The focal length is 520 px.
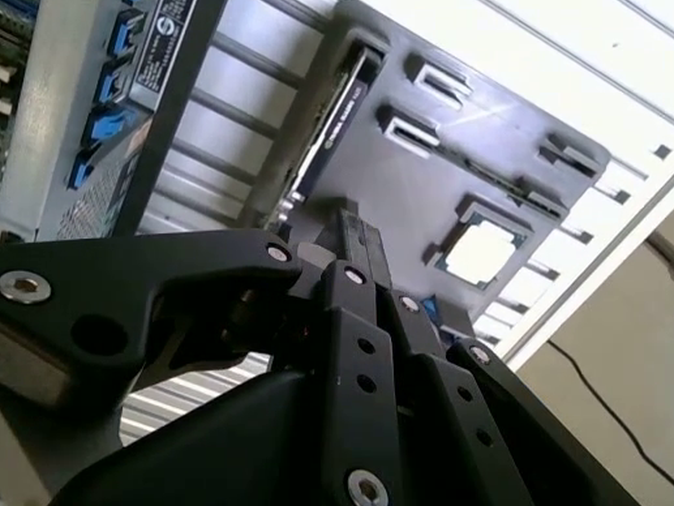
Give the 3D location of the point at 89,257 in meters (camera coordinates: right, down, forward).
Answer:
(-0.039, 0.001, 0.081)

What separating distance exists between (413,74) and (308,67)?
7.0 cm

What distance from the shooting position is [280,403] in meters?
0.08

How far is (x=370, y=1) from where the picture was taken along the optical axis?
0.32 metres

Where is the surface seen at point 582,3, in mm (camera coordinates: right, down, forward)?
(152, -155, 321)

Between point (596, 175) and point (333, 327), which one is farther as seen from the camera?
point (596, 175)

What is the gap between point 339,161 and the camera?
1.198ft

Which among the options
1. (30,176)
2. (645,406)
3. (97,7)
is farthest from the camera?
(645,406)

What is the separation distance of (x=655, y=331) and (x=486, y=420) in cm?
180.7

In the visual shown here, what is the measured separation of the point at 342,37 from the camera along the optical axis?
291 millimetres

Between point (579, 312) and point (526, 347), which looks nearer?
point (526, 347)

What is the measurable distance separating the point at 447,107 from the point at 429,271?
0.13 meters

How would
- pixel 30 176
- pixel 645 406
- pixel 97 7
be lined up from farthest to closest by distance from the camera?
1. pixel 645 406
2. pixel 30 176
3. pixel 97 7

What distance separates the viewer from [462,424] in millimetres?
83

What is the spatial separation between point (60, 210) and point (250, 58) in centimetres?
16.8

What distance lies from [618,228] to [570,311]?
0.08 metres

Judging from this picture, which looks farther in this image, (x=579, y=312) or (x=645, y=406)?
(x=645, y=406)

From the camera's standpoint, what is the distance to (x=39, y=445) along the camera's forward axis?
62mm

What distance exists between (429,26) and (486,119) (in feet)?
0.24

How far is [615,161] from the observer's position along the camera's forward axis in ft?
1.22

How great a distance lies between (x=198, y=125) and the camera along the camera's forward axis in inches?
14.08

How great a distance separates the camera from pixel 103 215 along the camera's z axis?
32.1cm

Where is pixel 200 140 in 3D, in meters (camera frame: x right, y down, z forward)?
(-0.097, -0.079, 0.363)
